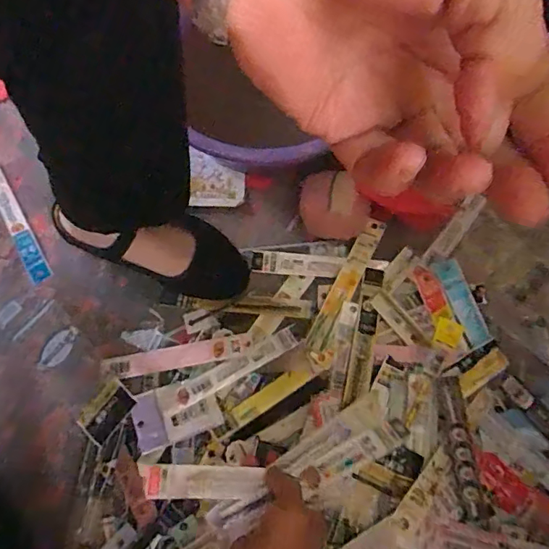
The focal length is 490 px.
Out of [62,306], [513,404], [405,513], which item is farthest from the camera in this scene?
[62,306]

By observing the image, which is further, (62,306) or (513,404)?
(62,306)

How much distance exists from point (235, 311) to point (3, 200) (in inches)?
12.59

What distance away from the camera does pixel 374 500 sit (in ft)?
1.604

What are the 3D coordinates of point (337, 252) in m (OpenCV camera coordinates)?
(0.075, -0.026, 0.584)

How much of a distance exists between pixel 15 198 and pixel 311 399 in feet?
1.433

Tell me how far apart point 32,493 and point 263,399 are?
0.262 metres

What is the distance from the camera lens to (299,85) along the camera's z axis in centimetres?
14.0

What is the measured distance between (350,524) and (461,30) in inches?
18.49

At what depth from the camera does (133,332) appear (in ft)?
1.830

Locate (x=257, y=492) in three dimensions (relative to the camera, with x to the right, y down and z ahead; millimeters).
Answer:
(-14, 177, 399)

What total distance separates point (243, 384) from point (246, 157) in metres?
0.247

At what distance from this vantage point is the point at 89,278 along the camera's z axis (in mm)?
601

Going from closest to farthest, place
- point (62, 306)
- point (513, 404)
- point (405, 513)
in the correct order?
point (405, 513) → point (513, 404) → point (62, 306)

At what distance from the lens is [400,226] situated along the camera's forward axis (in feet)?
2.030

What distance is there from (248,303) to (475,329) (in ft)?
0.848

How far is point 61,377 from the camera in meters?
0.555

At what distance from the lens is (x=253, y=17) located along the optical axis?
11.9 cm

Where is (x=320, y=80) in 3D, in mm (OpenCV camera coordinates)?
(13, -56, 142)

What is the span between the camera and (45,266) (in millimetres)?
589

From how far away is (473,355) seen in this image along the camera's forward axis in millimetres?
538

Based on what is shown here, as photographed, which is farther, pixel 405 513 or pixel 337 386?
pixel 337 386

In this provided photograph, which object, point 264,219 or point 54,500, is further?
point 264,219
